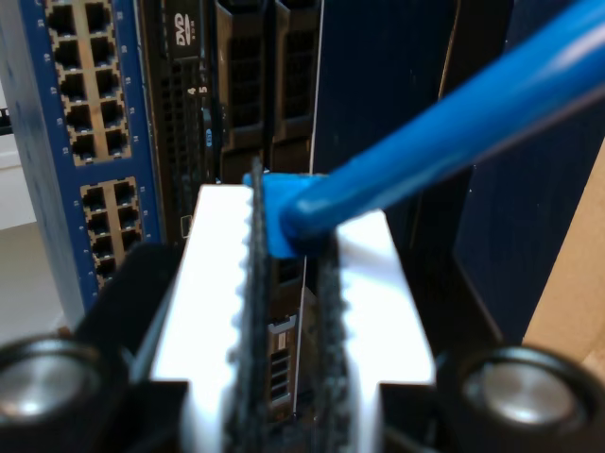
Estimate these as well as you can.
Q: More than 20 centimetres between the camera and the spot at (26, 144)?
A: Yes
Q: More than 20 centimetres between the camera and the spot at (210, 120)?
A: Yes
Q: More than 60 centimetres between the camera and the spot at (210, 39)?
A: No
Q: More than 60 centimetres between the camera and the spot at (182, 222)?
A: No
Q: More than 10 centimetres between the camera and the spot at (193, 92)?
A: Yes
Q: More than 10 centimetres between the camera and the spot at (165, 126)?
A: Yes
